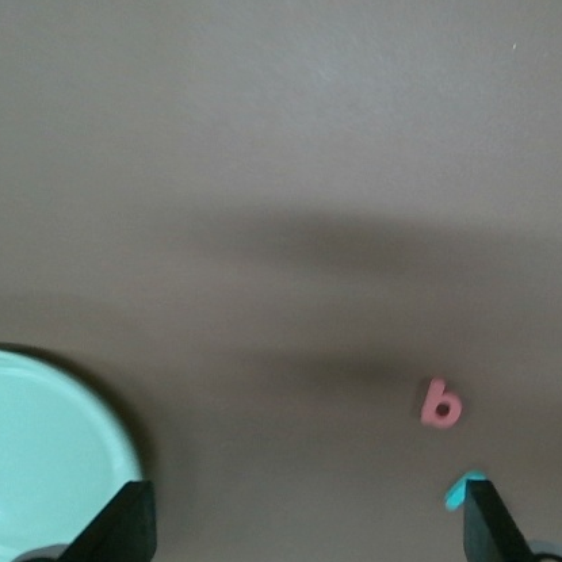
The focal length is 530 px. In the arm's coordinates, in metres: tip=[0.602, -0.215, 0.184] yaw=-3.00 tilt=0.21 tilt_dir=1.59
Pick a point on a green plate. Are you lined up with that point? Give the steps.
Green plate: pixel (19, 455)
Spot straight below the gripper: (335, 299)
Offset right in the image ~ -0.233 m
Offset up in the image ~ -0.114 m
Image right, in the arm's axes = (cos(yaw), sin(yaw)) = (cos(-3.00), sin(-3.00)) = (-0.990, -0.141)
Image up, in the arm's axes = (-sin(yaw), cos(yaw)) = (0.141, -0.990)
Move = offset right * image right + offset up * image up = -0.233 * (-0.990, -0.141) + (-0.114) * (0.141, -0.990) = (0.215, 0.146) m
Goal = tip + move = (0.602, -0.215) + (0.215, 0.146) = (0.817, -0.069) m
Length of the move = sqrt(0.215**2 + 0.146**2) = 0.260 m
Lined up (within 0.02 m)? 0.260 >= 0.02, so no
